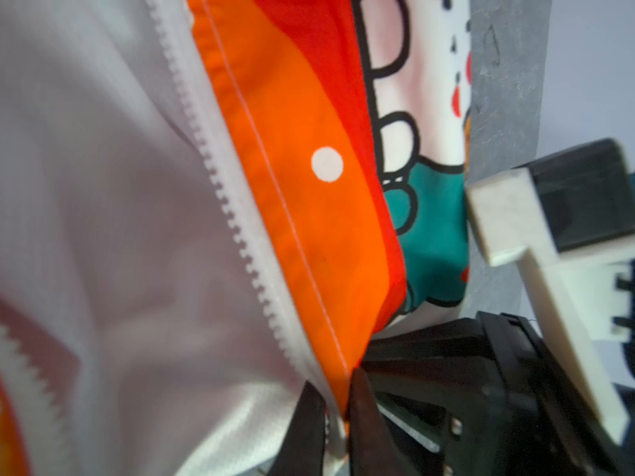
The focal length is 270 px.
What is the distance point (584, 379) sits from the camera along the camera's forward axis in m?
0.083

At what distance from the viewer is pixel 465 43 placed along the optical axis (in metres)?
0.107

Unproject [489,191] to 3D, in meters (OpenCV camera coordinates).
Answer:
(0.062, -0.016, 0.093)

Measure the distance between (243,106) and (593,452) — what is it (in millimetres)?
139

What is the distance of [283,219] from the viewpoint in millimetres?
79

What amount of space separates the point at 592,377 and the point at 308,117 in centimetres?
11.9

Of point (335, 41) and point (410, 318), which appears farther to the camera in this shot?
point (410, 318)

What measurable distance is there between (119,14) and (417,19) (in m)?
0.094

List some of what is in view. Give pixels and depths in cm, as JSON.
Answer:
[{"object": "white zipper tape", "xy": [251, 224], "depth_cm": 7.7}]

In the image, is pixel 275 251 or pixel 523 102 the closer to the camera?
pixel 275 251

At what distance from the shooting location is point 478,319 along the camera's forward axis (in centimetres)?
13.9

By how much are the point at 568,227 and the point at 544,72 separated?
47.2cm

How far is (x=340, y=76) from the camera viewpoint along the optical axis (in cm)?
9.1

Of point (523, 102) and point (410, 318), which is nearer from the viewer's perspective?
point (410, 318)

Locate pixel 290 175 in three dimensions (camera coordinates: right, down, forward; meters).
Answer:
(-0.008, -0.017, 0.080)

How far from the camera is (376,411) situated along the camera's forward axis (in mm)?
73

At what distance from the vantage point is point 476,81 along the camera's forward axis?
23.9 cm

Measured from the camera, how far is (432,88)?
4.02 inches
